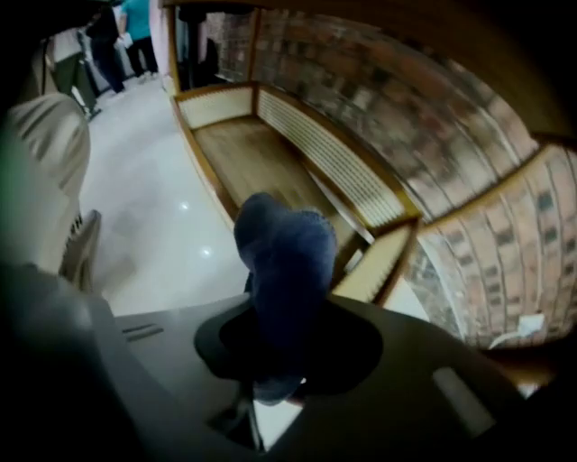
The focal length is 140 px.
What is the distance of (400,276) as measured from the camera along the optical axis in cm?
15.1

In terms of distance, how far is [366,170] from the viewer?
28.2 cm

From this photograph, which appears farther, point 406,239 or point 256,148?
point 256,148

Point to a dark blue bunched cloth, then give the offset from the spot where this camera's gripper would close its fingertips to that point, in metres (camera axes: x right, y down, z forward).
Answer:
[284,262], offset (0.004, -0.032, -0.030)

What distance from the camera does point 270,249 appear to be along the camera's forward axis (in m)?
0.085

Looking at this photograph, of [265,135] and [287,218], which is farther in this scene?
[265,135]

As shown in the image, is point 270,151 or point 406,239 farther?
point 270,151

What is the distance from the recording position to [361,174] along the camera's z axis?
29.4cm

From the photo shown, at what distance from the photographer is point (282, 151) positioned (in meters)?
0.403

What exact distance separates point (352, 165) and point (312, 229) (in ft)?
0.973

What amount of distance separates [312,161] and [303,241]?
1.200ft

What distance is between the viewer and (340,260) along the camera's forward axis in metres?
0.320

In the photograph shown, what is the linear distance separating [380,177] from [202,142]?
1.676 ft

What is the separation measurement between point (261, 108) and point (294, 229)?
55.3 cm

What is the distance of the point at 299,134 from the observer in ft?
1.189

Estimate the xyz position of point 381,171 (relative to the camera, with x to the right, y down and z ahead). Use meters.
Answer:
(0.202, -0.120, 0.255)

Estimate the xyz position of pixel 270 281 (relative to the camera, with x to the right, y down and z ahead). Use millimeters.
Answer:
(-12, 33, 76)

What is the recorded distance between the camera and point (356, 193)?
329mm
